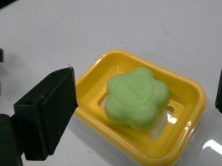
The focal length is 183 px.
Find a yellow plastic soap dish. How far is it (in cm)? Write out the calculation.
Location: (188, 88)
Edges: (78, 77), (191, 134)
Span in the image = √((191 - 78)² + (134 - 77)²) = 127 px
Physical span ≈ 13.1 cm
Distance = focal length · physical span / span in the image = 183 · 13.1 / 127 = 18.9 cm
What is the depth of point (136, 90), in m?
0.174
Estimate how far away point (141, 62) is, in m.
0.210
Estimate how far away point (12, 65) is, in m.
0.292
